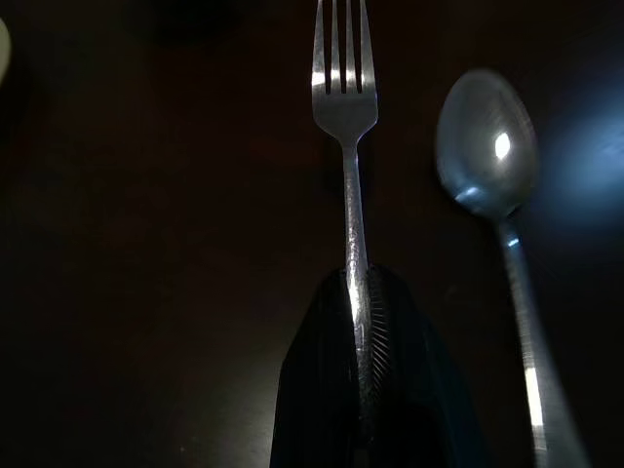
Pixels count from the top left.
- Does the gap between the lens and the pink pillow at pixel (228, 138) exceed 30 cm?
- No pink pillow in this image.
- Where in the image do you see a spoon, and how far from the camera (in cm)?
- (492, 167), 14 cm
